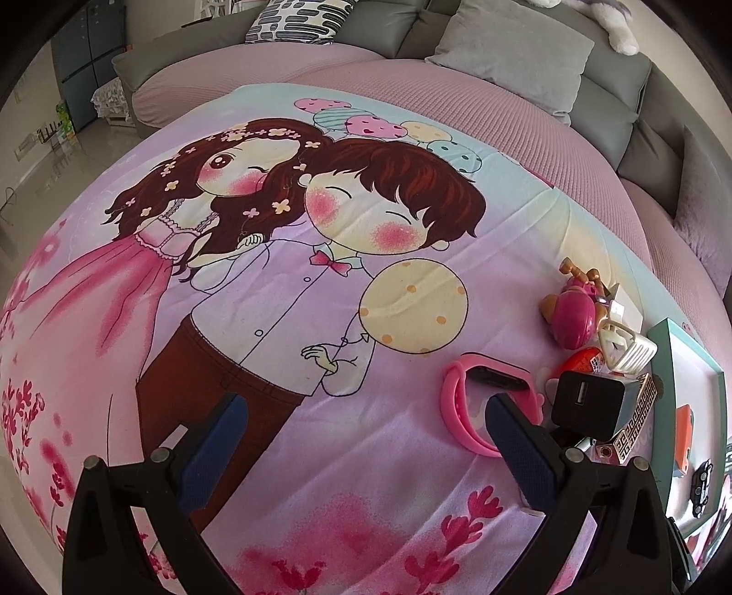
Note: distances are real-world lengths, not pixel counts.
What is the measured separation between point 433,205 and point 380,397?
0.14 metres

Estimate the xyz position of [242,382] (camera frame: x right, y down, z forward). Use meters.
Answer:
(-0.060, 0.033, 0.127)

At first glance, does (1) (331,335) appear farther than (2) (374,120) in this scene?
No

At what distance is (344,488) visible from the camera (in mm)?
111

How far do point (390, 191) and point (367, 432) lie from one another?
16.3 cm

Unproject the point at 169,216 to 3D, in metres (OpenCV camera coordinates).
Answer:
(-0.149, -0.075, 0.167)

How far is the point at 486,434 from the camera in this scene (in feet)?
0.43

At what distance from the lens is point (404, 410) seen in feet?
0.43

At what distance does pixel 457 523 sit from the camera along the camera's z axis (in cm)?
10.6

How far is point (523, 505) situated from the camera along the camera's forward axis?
0.11 m

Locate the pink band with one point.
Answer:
(458, 412)

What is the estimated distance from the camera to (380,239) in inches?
6.95

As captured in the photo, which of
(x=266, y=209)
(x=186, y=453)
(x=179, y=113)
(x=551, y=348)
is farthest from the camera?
(x=179, y=113)

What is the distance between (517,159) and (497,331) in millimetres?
282

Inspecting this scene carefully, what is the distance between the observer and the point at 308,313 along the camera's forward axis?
149 millimetres

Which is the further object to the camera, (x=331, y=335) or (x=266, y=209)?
(x=266, y=209)

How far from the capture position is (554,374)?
14.9 centimetres

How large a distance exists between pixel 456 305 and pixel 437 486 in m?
0.10
